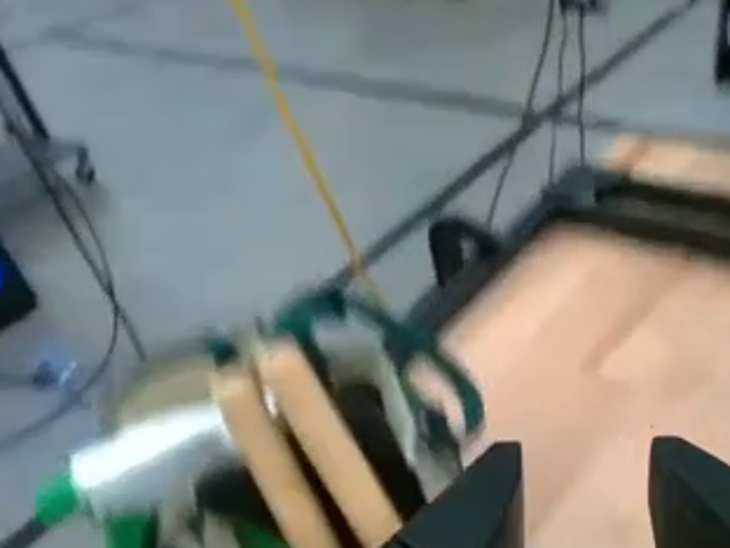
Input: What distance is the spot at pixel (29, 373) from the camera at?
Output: Around 7.2 ft.
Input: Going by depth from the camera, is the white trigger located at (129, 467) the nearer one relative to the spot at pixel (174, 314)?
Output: Yep.
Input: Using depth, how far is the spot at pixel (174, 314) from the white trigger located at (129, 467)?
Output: Estimated: 6.7 ft.
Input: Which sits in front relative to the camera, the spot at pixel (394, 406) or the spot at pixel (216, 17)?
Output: The spot at pixel (394, 406) is closer.
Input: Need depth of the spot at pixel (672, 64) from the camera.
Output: 9.8 ft or so.
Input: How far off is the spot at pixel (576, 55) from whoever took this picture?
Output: 10.8 ft, roughly.
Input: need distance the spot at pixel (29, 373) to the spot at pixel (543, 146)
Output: Roughly 5.7 ft in a straight line.
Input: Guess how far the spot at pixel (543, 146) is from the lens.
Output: Maybe 8.7 ft.
